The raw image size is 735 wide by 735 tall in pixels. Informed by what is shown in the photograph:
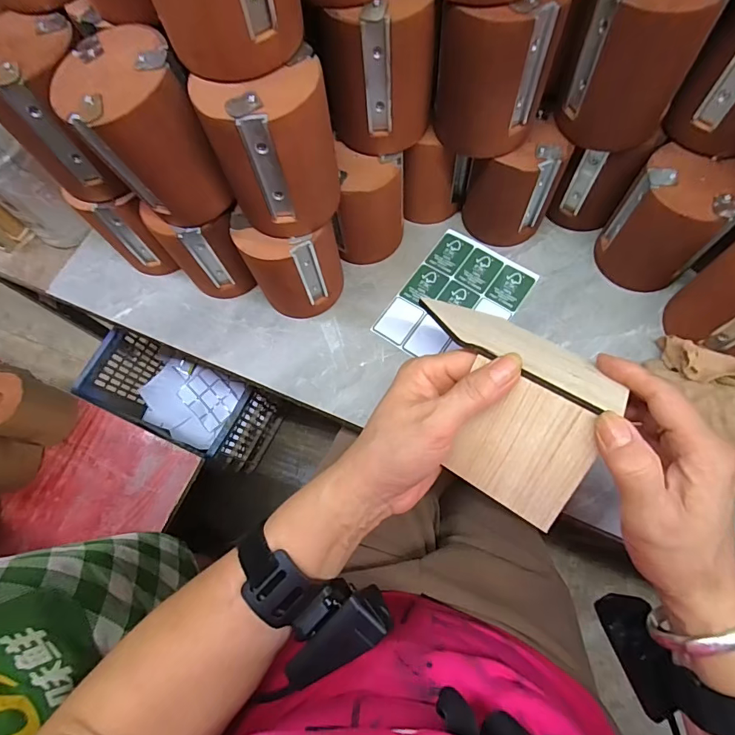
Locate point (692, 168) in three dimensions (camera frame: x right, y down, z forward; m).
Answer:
(0.247, -0.151, 0.331)

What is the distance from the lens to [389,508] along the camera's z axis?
28.4cm

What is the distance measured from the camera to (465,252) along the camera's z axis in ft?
1.421

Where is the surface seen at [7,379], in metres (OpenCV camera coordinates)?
(-0.489, 0.017, 0.593)

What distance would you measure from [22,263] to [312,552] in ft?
1.537

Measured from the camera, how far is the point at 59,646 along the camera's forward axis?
35.1 centimetres

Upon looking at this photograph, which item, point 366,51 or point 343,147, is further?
point 343,147

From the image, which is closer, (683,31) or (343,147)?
(683,31)

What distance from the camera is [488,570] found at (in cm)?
42.8

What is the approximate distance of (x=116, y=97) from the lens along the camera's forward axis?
0.257m

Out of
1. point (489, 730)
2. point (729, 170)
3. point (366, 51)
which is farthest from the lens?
point (729, 170)

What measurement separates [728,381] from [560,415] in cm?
19.6

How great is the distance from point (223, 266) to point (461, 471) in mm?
270

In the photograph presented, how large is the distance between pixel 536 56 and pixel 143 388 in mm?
1040

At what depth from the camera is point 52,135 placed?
12.12 inches

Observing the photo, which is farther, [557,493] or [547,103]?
[547,103]

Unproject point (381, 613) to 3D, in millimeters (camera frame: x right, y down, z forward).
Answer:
(8, 152, 270)

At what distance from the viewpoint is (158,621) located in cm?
26.3

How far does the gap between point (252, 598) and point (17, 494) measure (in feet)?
1.961

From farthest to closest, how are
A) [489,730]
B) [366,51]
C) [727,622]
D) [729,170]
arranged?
[729,170] → [366,51] → [489,730] → [727,622]

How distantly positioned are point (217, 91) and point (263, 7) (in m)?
0.050

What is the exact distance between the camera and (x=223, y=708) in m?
0.253

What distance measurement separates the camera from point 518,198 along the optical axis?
0.376 meters
